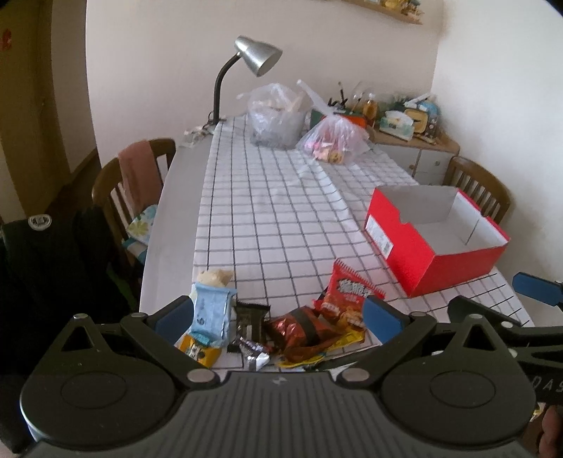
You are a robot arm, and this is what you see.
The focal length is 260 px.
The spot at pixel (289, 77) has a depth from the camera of 107.2 centimetres.
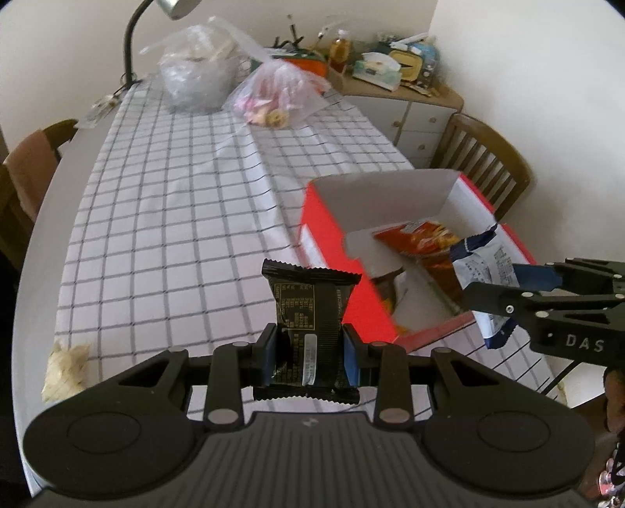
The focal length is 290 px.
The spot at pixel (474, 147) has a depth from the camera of 97.0 centimetres.
